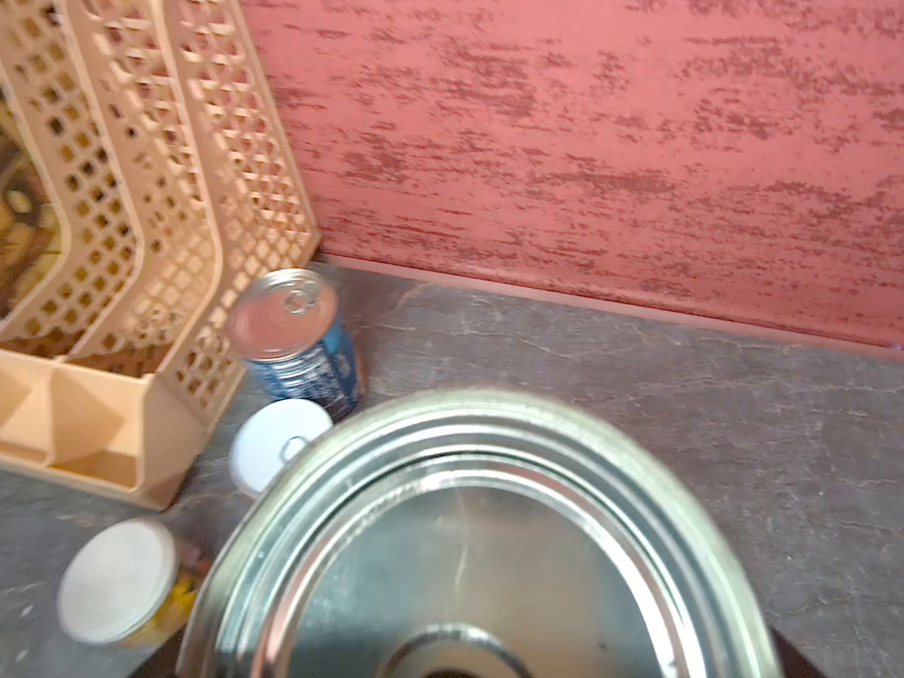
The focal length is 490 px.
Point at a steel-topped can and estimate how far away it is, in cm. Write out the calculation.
Location: (291, 342)
Endpoints: (257, 379), (341, 318)
Apparent span = sqrt((341 - 257)^2 + (379 - 318)^2) = 104 px
Physical span: about 7.5 cm
Depth = focal length * physical span / apparent span = 490 * 7.5 / 104 = 35.3 cm
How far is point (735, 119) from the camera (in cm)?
36.7
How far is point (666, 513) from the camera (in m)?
0.070
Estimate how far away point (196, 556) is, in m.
0.357
